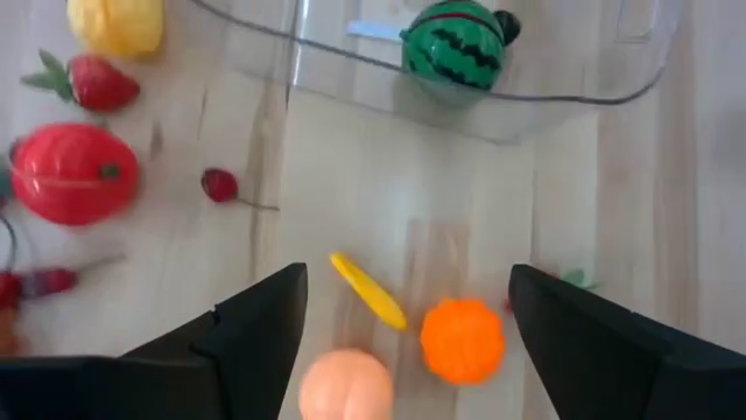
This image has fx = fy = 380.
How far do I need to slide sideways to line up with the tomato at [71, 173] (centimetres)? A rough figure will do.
Left: 17 cm.

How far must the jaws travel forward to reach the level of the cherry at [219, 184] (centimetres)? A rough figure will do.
Approx. 13 cm.

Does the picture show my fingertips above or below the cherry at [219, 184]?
Below.

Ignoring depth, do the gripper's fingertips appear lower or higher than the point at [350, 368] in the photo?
Higher.

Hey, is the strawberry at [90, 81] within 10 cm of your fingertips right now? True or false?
False.

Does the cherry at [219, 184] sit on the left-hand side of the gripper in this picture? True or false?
True.

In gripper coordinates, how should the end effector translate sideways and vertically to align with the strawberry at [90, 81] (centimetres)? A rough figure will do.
Left: 18 cm, up: 5 cm.

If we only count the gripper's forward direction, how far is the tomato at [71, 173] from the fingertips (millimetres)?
Approx. 98 mm.

